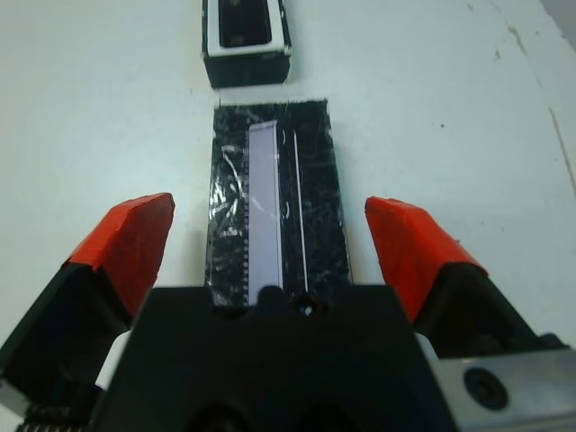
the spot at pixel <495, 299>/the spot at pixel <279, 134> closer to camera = the spot at pixel <495, 299>
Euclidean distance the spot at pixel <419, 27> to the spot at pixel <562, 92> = 9.8 cm
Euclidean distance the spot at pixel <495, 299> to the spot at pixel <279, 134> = 9.7 cm
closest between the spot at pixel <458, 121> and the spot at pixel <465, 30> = the spot at pixel <458, 121>
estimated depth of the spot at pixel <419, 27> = 17.9 cm
